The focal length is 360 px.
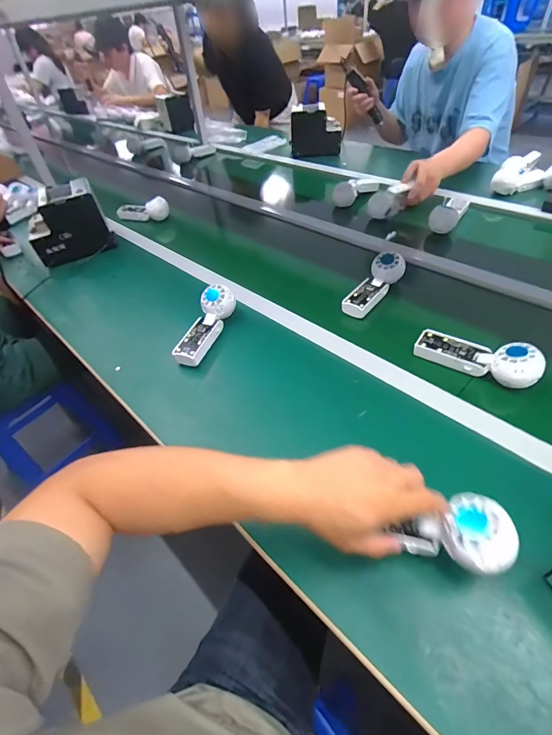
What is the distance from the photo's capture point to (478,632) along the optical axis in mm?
340

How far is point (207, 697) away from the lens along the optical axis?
0.424 m

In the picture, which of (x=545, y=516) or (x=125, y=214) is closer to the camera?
(x=545, y=516)

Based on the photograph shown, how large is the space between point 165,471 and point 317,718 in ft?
1.551

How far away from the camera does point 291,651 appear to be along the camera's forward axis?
20.30 inches

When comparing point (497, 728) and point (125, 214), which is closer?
point (497, 728)

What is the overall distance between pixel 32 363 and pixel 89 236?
372 millimetres

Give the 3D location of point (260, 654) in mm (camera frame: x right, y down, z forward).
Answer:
(-21, 389, 492)

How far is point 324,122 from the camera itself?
1288 mm

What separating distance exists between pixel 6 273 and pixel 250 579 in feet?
2.940

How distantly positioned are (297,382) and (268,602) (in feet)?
1.114

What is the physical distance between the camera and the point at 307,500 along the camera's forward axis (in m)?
0.333

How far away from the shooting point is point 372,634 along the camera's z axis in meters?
0.352

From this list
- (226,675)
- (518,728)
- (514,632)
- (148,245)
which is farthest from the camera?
(148,245)

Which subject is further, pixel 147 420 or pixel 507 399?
pixel 147 420

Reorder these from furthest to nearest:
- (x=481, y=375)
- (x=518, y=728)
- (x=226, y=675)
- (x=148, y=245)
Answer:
(x=148, y=245), (x=481, y=375), (x=226, y=675), (x=518, y=728)

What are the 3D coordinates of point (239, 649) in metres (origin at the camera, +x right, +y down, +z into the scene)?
(-0.049, 0.372, 0.480)

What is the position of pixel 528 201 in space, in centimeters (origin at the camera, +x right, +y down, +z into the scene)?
(68.9, -45.3, 99.4)

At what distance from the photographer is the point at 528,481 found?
1.457 feet

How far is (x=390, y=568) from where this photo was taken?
378mm

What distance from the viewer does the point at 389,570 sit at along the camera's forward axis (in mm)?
377

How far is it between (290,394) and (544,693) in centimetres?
42.4

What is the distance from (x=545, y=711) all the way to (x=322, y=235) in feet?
5.198
